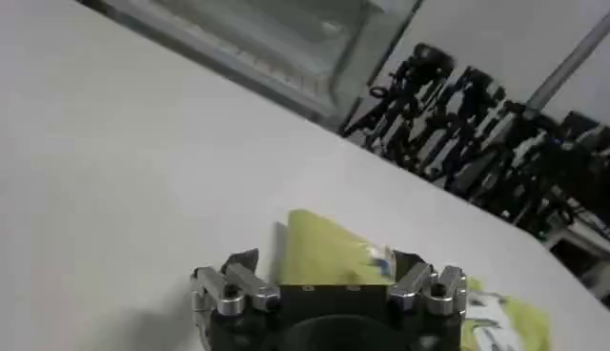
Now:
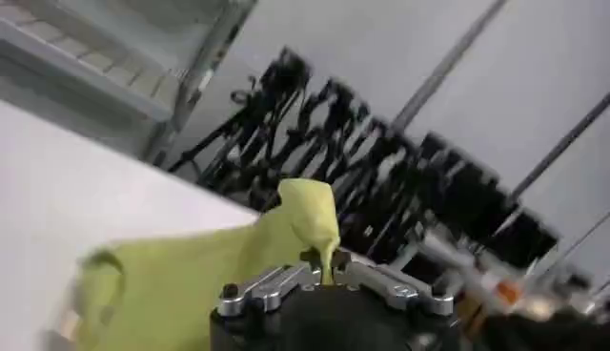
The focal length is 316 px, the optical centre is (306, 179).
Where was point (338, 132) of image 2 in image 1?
[473, 116]
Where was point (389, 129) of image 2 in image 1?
[525, 110]
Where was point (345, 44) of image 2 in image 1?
[473, 29]
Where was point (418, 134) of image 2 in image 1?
[558, 114]
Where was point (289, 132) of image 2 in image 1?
[427, 119]
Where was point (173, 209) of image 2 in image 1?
[388, 177]
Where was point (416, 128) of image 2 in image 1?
[555, 108]
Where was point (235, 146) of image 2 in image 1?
[379, 135]
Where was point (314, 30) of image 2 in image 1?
[441, 20]
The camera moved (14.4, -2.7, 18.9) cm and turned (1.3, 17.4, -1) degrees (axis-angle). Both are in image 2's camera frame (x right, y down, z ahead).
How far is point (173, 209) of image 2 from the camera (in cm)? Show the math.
Match in image 1: (388, 177)
Lens distortion: small
Without the rotation = (388, 177) rotated by (-1.3, -17.4, 1) degrees = (290, 185)
Parallax in x = 290 - 173 = 117 px
Pixels from centre = 290 - 306 = -16 px
Depth = (focal length × move right - pixels from centre × move ahead) / parallax = (316 × 14.4 - (-16) × 18.9) / 117 = (4550.4 - (-302.4)) / 117 = 4852.8 / 117 = 41.5 cm
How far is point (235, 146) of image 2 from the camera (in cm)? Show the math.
Match in image 1: (379, 135)
Lens distortion: small
Without the rotation = (379, 135) rotated by (-1.3, -17.4, 1) degrees = (282, 144)
Parallax in x = 282 - 235 = 47 px
Pixels from centre = 282 - 306 = -24 px
Depth = (focal length × move right - pixels from centre × move ahead) / parallax = (316 × 14.4 - (-24) × 18.9) / 47 = (4550.4 - (-453.6)) / 47 = 5004 / 47 = 106.5 cm
